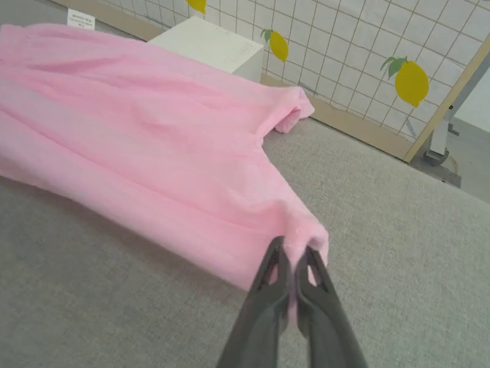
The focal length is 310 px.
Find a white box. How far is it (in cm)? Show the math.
Pixel: (208, 44)
Edge pixels: (169, 28), (261, 63)
Apparent size = sqrt((261 - 169)^2 + (63 - 28)^2) = 98 px
Actual size: about 24.9 cm
Distance = focal length * actual size / apparent size = 310 * 24.9 / 98 = 78.8 cm
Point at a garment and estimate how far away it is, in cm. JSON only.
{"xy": [120, 132], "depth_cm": 21.0}
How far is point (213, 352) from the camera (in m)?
0.173
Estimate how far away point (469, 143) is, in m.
0.918
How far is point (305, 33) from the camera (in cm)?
70.7
